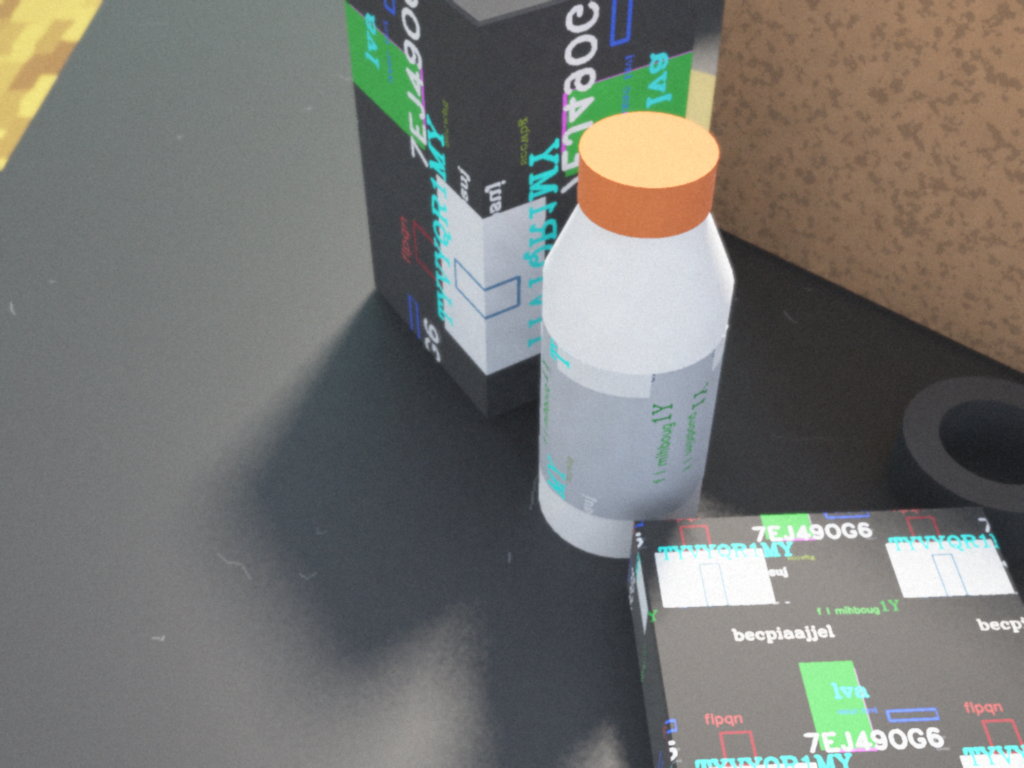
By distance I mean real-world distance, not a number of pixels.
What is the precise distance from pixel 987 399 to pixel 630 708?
0.452 feet

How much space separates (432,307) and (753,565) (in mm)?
131

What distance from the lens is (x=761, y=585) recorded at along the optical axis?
0.278 meters

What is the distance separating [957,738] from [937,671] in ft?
0.053

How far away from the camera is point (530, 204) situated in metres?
0.311

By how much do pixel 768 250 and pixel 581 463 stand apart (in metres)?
0.151

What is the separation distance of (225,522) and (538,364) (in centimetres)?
10.1

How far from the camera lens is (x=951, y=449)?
1.137 feet

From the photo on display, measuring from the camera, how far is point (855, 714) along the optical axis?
25.4cm

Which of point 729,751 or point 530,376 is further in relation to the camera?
point 530,376

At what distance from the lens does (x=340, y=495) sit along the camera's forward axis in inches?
13.17

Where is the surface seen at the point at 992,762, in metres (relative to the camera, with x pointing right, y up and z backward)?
(0.099, -0.078, -0.245)

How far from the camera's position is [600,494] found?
0.991 feet

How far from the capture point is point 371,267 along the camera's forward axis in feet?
1.345

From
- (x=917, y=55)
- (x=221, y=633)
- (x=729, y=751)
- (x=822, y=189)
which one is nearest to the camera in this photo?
(x=729, y=751)

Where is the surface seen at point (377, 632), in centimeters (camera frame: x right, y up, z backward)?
(-3.4, -6.3, -30.1)

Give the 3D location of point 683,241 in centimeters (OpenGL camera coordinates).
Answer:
(3.7, 3.1, -25.8)

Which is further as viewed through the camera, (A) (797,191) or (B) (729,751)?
(A) (797,191)

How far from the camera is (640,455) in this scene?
11.43 inches

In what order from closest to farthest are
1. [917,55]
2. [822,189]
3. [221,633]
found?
[221,633] < [917,55] < [822,189]

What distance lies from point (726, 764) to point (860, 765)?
0.091ft

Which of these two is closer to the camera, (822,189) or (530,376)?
(530,376)

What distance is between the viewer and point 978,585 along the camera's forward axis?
0.912ft
